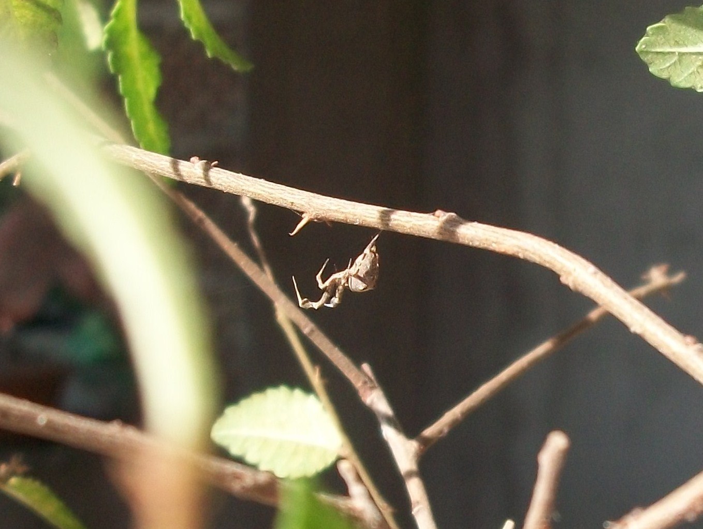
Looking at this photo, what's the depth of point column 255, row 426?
Roughly 14.8 centimeters from the viewpoint.
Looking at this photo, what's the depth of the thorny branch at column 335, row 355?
Roughly 14.4 centimeters from the viewpoint.
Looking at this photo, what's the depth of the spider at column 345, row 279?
Roughly 15.1 centimeters from the viewpoint.
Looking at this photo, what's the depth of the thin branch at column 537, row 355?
Roughly 15.4 centimeters from the viewpoint.
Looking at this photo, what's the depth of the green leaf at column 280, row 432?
Roughly 14.7 centimeters from the viewpoint.
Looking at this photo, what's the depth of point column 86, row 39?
Roughly 17.1 centimeters from the viewpoint.
